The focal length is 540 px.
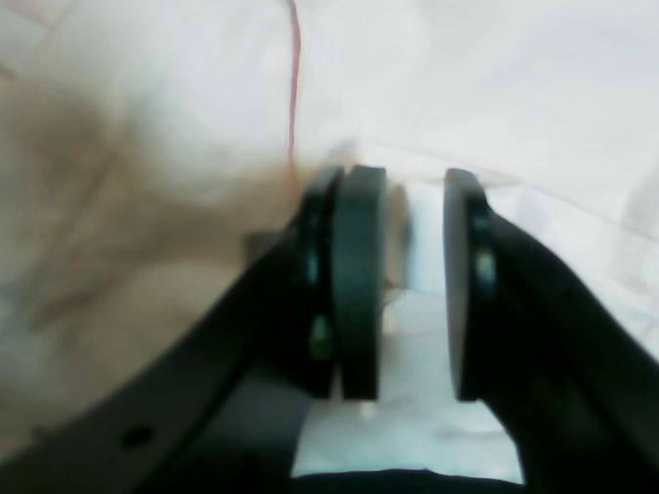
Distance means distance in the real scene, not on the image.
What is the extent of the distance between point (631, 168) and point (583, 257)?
0.03 m

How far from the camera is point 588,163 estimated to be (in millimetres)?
155

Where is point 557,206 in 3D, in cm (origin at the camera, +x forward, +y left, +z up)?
(15.7, -7.0, 1.3)

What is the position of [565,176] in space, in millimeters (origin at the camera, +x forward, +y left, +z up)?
(156, -73, 22)

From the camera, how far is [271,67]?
0.15 meters

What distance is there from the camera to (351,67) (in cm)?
14.8

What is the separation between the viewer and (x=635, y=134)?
0.15m

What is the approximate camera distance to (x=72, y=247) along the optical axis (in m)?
0.16

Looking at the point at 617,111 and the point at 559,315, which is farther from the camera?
the point at 617,111

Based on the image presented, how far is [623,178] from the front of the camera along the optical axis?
0.16 meters

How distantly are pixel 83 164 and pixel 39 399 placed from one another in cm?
7.2

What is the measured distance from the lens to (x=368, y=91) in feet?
0.49

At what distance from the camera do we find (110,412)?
66 mm

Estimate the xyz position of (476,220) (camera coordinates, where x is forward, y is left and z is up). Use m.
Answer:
(0.091, -0.026, 0.005)

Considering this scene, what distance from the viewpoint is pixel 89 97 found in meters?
0.15

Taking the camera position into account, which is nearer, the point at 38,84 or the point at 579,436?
the point at 579,436

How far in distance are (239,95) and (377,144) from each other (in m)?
0.04

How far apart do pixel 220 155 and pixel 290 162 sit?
1.9cm

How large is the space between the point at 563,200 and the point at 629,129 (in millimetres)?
29

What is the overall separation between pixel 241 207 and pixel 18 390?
87mm

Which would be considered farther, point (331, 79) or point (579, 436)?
point (331, 79)
